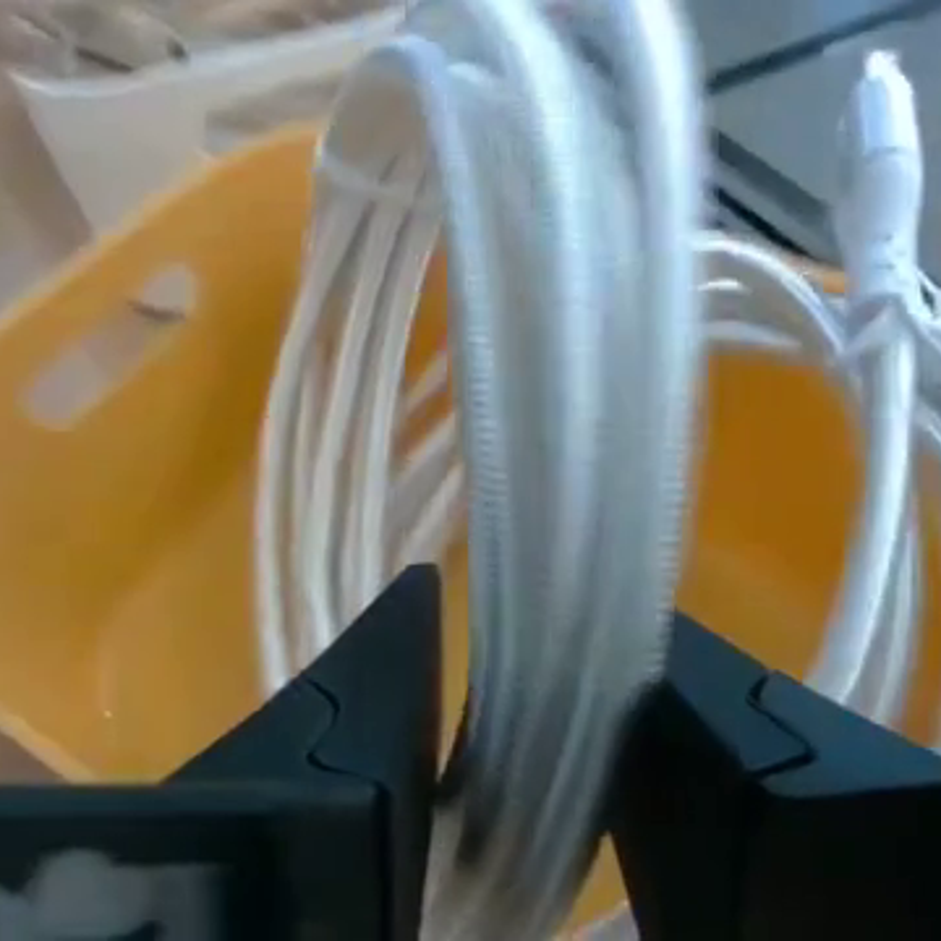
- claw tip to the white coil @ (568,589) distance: 0.037 meters
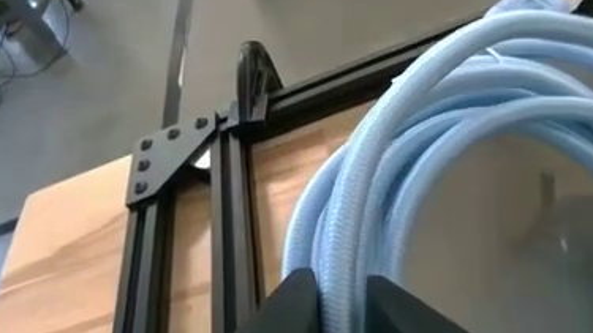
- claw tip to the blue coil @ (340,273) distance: 0.006 meters
